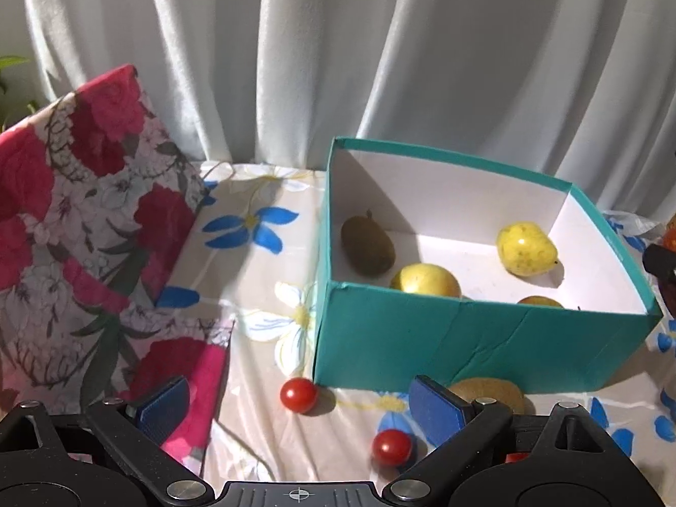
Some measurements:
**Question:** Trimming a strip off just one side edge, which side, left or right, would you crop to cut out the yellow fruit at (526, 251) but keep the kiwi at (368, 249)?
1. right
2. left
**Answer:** 1.

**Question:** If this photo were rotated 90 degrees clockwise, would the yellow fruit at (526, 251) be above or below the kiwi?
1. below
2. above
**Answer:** 1.

